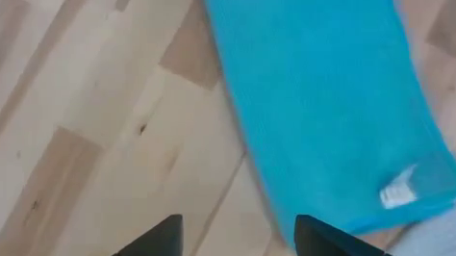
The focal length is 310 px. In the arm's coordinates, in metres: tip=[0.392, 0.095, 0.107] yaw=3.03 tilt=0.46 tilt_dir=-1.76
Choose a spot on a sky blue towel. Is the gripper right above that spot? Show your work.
Sky blue towel: at (342, 133)
Where the gripper would land: (218, 213)
Error right in the picture ≈ 0.093 m
Error up in the picture ≈ 0.060 m
Picture right, in the arm's axes = (cos(yaw), sin(yaw)) = (cos(3.03), sin(3.03)) = (-0.994, 0.111)
Picture up, in the arm's axes = (-sin(yaw), cos(yaw)) = (-0.111, -0.994)
Move = error right × picture right + error up × picture up = 0.093 × (-0.994, 0.111) + 0.060 × (-0.111, -0.994) = (-0.099, -0.049) m
Goal = tip + move = (0.392, 0.095) + (-0.099, -0.049) = (0.293, 0.046) m
Length of the move = √((-0.099)² + (-0.049)²) = 0.110 m
Lined up (within 0.02 m)? 0.110 ≥ 0.02, so no
